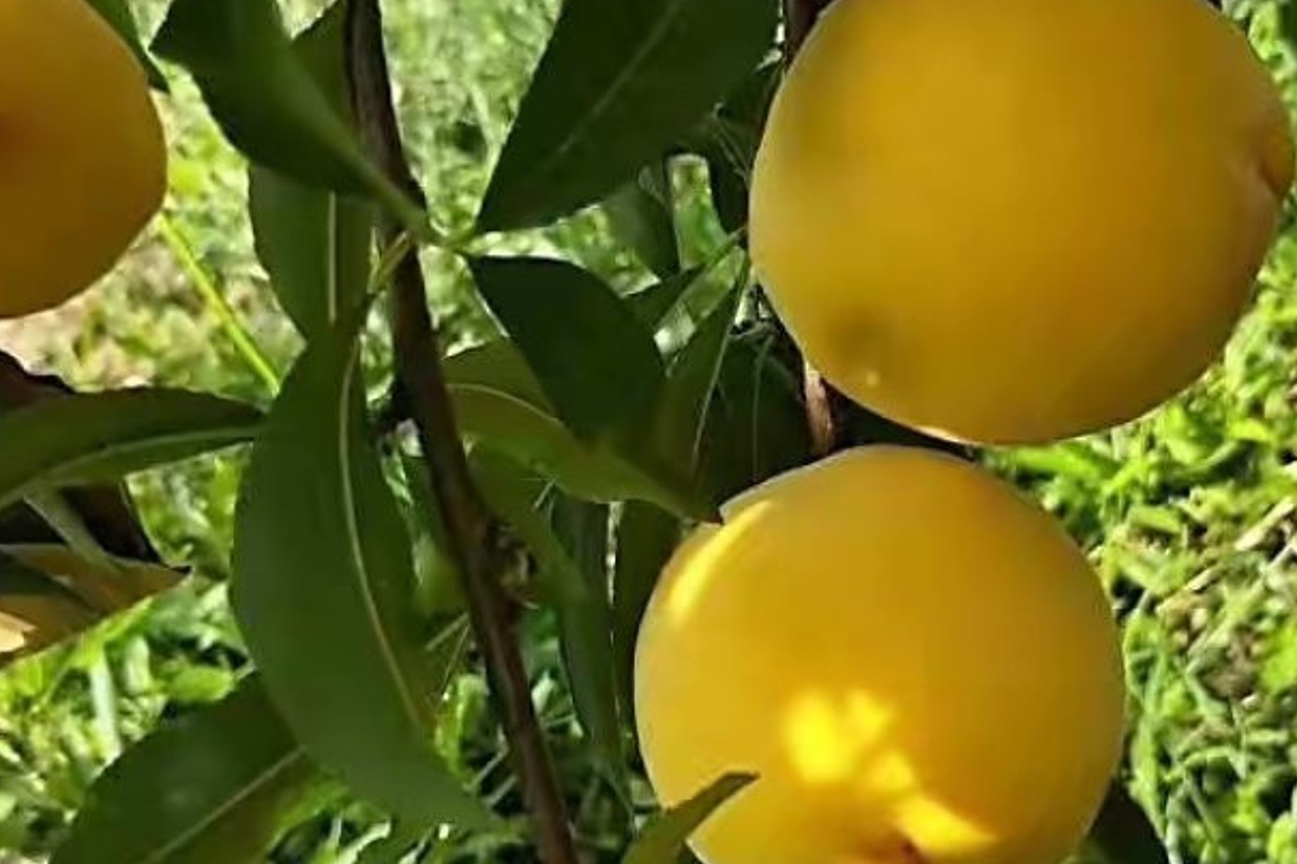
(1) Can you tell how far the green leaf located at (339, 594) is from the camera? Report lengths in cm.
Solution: I'd estimate 58 cm.
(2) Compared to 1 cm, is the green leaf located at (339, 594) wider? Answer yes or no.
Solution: Yes
